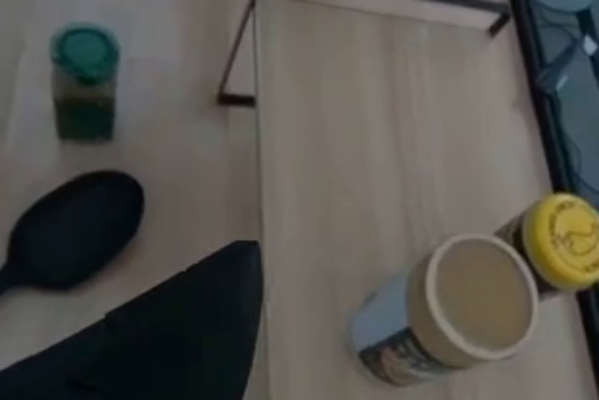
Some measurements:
the tan-lidded jar at (444,320), width -> 5.0 cm
If I'm looking through this camera, how far away is the green-topped jar at (83,43)? -> 42.8 cm
Tell me which of the lid at (565,233) and the tan-lidded jar at (444,320) is more distant from the lens. -> The lid
What's the 3D distance the tan-lidded jar at (444,320) to the green-topped jar at (83,43)? -> 31.5 cm
